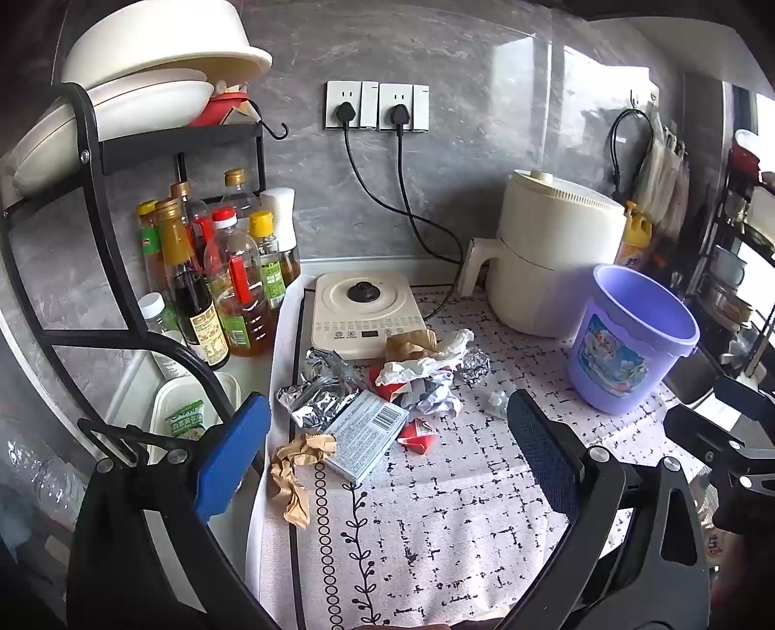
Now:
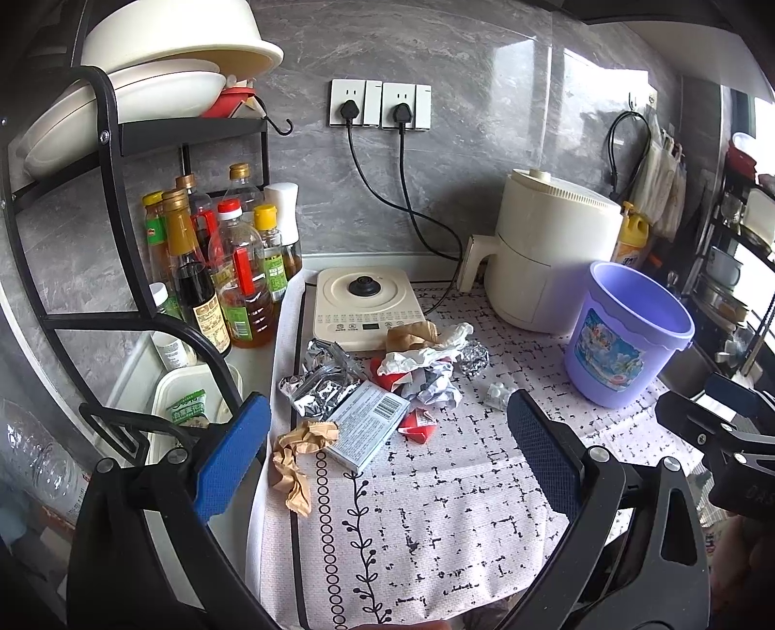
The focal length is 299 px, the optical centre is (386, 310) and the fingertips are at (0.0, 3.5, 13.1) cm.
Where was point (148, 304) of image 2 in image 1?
[138, 323]
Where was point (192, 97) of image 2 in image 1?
[179, 107]
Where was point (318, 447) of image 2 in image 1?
[317, 459]
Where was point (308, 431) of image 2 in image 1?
[306, 444]
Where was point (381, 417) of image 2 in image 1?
[380, 428]
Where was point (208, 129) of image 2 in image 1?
[197, 138]
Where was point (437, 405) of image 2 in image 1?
[437, 415]
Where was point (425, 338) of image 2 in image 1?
[424, 347]
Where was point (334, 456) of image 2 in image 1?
[332, 468]
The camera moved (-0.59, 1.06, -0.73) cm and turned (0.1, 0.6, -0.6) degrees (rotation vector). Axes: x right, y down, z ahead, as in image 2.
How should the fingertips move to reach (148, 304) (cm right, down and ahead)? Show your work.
Same point in image 1: (138, 323)
Lens distortion: too large to triangulate
Estimated depth ≈ 14.1 cm
Right of the camera ≈ -14.7 cm
Down from the camera ≈ -0.4 cm
From the fingertips = (right, down, depth) − fingertips = (-14.7, -0.4, 14.1) − (0.0, 3.5, 13.1) = (-14.7, -3.9, 1.0) cm
Would closing now pinch that exact spot? no
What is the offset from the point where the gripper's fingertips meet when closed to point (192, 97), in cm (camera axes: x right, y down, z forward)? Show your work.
Same point in image 1: (179, 107)
Lens distortion: too large to triangulate
Estimated depth ≈ 14.2 cm
Right of the camera ≈ -14.4 cm
Down from the camera ≈ -15.8 cm
From the fingertips = (right, down, depth) − fingertips = (-14.4, -15.8, 14.2) − (0.0, 3.5, 13.1) = (-14.4, -19.3, 1.1) cm
Would closing now pinch that exact spot? no
